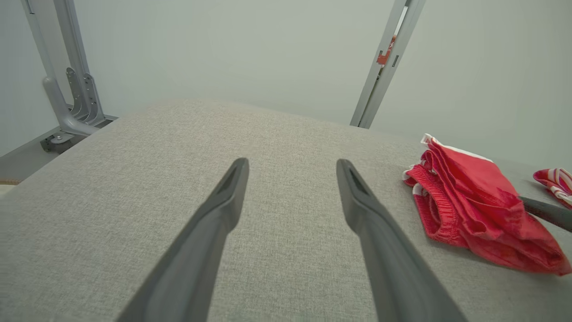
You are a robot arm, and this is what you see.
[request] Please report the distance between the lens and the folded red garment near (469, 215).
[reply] 8 in
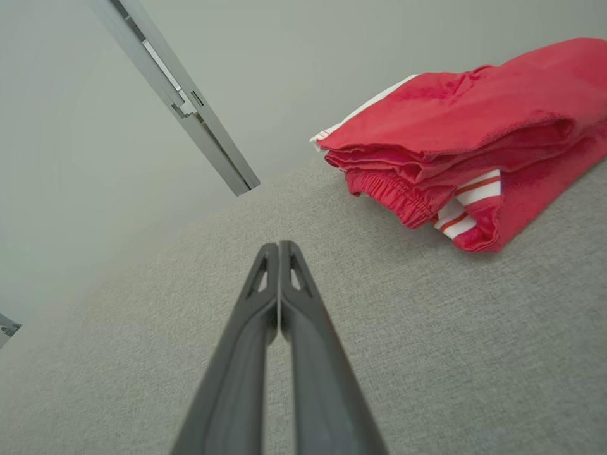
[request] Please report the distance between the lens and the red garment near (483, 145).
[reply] 7 in
